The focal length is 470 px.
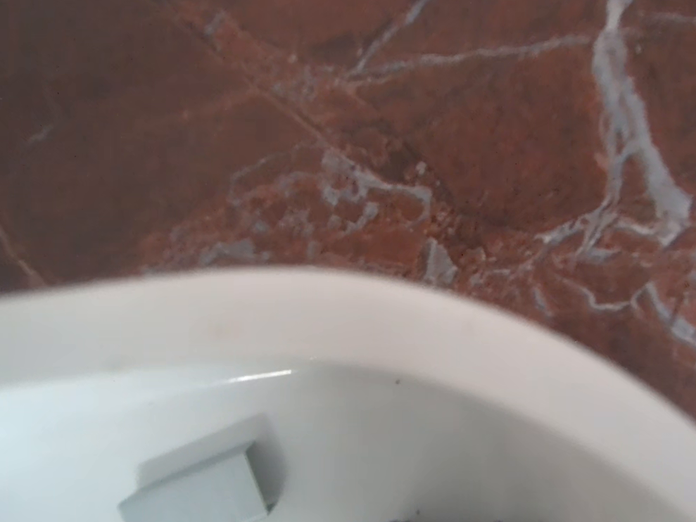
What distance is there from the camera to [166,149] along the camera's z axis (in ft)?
0.349

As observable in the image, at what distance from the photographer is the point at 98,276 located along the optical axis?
0.109 m

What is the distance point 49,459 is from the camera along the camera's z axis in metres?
0.109

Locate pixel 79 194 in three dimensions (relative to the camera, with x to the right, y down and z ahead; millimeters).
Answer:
(-53, -12, 110)

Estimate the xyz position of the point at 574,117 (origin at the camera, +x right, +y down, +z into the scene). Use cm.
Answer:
(4.7, -2.8, 9.1)

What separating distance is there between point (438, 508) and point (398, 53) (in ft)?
0.289

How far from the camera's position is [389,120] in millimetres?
98

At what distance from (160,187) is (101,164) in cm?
1.3

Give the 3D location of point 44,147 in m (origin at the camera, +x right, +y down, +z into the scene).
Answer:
(-0.060, -0.021, 0.112)

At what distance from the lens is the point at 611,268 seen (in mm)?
90

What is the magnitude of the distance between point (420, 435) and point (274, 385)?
1.23 inches

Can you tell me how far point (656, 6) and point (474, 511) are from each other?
10.5cm

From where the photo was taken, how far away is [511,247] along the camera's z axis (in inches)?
3.69

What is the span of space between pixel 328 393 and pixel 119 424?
0.042 metres

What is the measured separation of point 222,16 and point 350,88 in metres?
0.029

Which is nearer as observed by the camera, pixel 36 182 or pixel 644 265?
pixel 644 265

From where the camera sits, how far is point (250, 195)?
0.103 m

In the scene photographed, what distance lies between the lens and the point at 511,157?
9.4cm

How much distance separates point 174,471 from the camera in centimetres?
10.4
